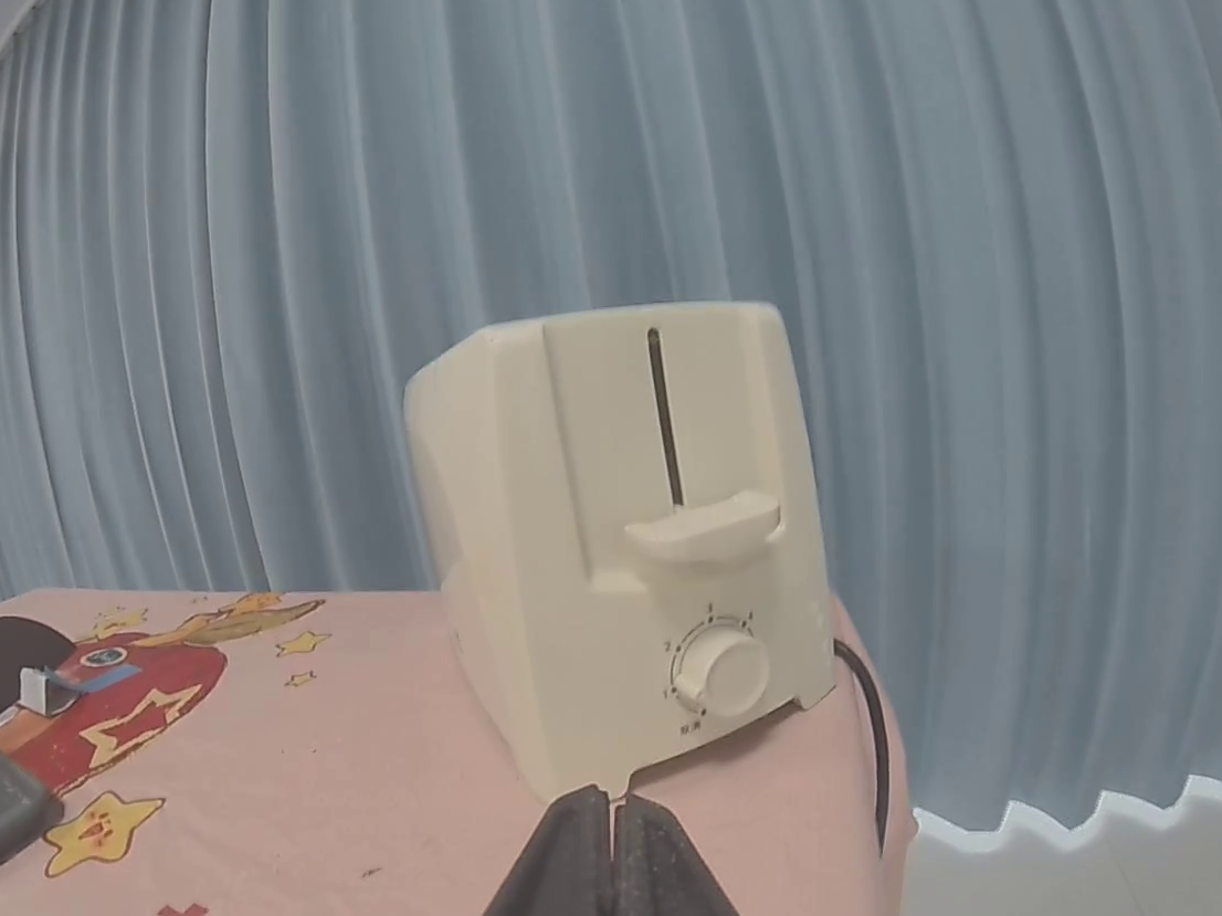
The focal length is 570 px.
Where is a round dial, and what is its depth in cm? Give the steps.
Location: (724, 667)
Edge pixels: (711, 714), (733, 624)
Apparent size = √((733 − 711)² + (714 − 624)²) = 93 px
Real size ≈ 3.0 cm
Depth = focal length × real size / apparent size = 570 × 3.0 / 93 = 18.4 cm
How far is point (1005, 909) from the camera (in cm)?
74.1
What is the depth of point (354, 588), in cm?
109.9
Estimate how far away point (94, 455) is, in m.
1.332
